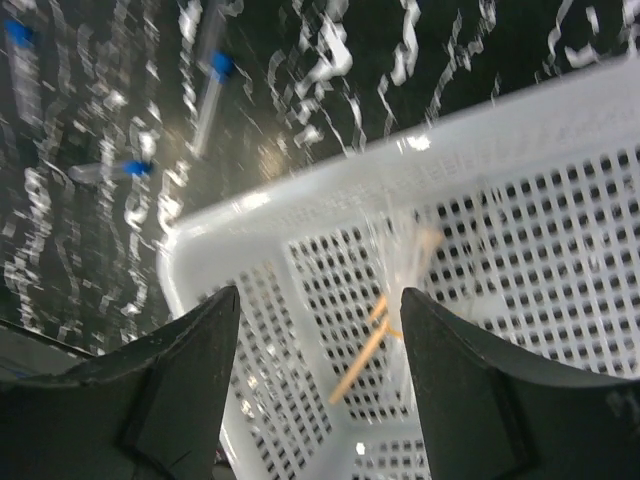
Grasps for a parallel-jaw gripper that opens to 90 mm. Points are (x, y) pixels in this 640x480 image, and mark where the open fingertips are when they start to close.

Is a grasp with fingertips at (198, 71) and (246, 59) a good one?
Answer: Yes

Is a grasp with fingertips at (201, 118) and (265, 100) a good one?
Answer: No

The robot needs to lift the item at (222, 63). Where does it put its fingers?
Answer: [[196, 71], [248, 59]]

